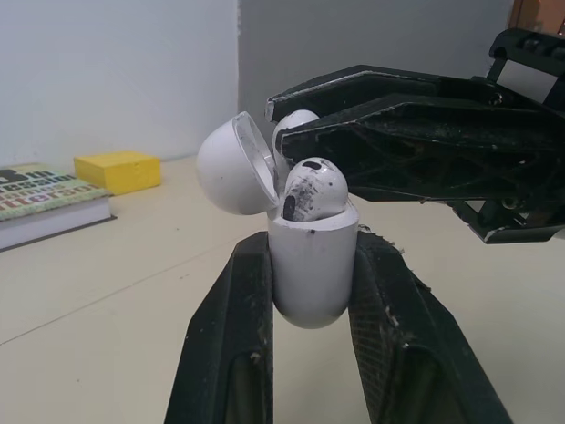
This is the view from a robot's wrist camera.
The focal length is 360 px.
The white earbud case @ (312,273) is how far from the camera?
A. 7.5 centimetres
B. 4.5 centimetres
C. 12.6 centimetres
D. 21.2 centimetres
A. 7.5 centimetres
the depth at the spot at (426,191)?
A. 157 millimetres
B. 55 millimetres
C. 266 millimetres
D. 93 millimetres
D. 93 millimetres
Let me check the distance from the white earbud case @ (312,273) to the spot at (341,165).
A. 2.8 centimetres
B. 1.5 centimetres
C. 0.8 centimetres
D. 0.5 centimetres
A. 2.8 centimetres
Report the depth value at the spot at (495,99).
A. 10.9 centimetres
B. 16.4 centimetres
A. 10.9 centimetres
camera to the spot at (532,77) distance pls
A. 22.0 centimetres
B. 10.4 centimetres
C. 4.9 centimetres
B. 10.4 centimetres
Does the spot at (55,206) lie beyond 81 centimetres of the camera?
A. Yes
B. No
B. No
